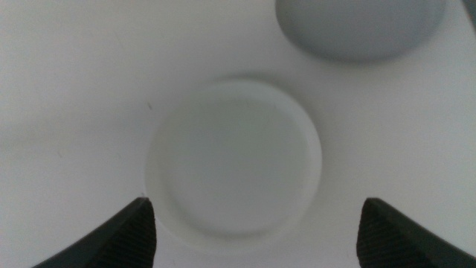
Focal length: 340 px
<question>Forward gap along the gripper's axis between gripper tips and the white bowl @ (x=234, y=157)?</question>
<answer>That'd be 22.9 cm.</answer>
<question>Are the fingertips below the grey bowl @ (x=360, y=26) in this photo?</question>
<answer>Yes.</answer>
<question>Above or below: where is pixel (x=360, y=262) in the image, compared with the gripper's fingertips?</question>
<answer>Pixel (x=360, y=262) appears below the gripper's fingertips in the image.</answer>
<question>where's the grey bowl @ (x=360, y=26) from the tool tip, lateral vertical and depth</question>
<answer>It needs 13.0 cm to the right, 5.2 cm up and 30.2 cm forward.</answer>
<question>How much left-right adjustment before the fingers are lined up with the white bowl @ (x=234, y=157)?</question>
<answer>Roughly 1.1 cm to the left.</answer>
